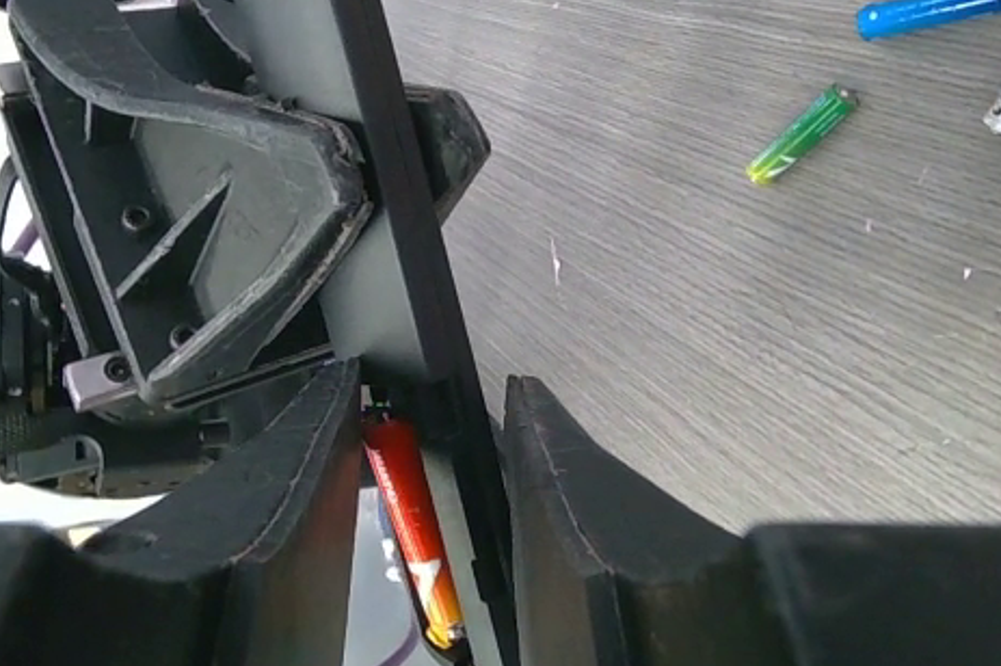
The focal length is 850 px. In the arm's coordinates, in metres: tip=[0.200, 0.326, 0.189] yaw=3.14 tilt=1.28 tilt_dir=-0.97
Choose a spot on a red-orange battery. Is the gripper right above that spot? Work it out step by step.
Red-orange battery: pixel (392, 444)
Spot straight below the gripper: (999, 366)
Gap right in the image ≈ 0.000 m
Gap up in the image ≈ -0.009 m
Image right, in the arm's axes = (cos(yaw), sin(yaw)) = (cos(3.14), sin(3.14)) = (-1.000, 0.002)
Image up, in the arm's axes = (-sin(yaw), cos(yaw)) = (-0.002, -1.000)
Move = gap right × image right + gap up × image up = 0.000 × (-1.000, 0.002) + (-0.009) × (-0.002, -1.000) = (0.000, 0.009) m
Goal = tip + move = (0.200, 0.326) + (0.000, 0.009) = (0.200, 0.335) m
Length of the move = √(0.000² + 0.009²) = 0.009 m
Lined up (within 0.02 m)? 0.009 < 0.02, so yes
